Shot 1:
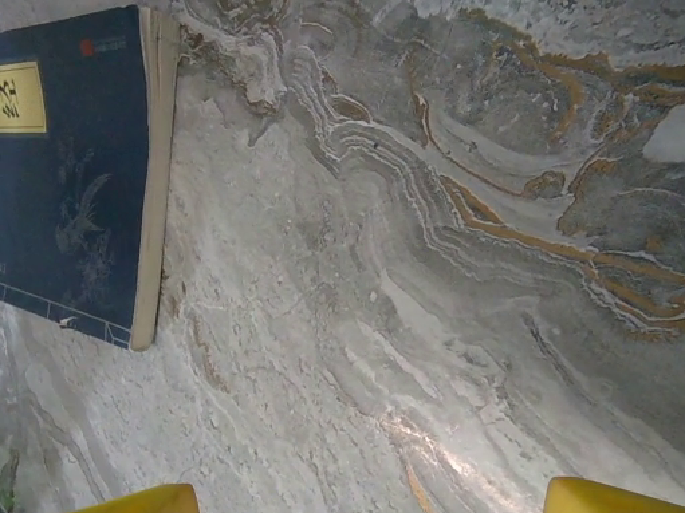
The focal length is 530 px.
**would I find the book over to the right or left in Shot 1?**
left

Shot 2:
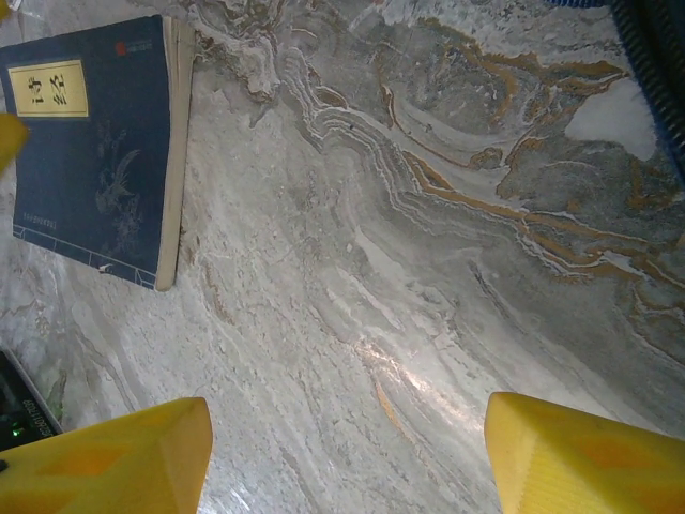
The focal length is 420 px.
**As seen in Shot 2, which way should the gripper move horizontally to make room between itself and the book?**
right

